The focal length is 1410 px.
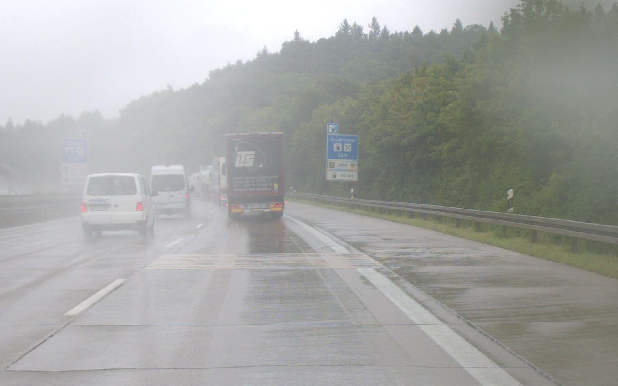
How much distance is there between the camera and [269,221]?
62.4m

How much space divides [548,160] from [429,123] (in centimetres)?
2696

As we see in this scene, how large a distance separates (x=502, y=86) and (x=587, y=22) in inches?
310

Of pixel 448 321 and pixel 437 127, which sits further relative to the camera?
pixel 437 127

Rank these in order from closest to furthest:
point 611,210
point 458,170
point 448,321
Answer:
point 448,321 → point 611,210 → point 458,170

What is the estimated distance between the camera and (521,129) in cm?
5539

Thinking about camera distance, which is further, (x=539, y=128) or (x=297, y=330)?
(x=297, y=330)

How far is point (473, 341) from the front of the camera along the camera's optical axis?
1348cm

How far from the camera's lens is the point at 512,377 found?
11072mm

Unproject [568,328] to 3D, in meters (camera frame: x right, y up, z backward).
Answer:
(2.70, -1.40, -14.64)

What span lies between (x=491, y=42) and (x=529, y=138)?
24.6 m

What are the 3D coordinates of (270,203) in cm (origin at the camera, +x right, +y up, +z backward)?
(-174, -48, -6252)

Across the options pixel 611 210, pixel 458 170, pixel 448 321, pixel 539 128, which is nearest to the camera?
pixel 448 321

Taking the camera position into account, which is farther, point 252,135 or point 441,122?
point 441,122

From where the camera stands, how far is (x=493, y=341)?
13403 millimetres

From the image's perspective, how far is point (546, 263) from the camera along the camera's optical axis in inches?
1024

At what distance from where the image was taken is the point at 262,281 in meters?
62.2

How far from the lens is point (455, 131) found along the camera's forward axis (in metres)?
73.4

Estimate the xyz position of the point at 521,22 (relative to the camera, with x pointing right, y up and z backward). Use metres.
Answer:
(9.46, 7.56, -62.88)

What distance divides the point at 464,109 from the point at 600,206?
31240mm

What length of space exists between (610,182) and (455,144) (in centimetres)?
3057

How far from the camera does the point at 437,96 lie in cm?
7711

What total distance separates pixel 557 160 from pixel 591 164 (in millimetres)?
10471
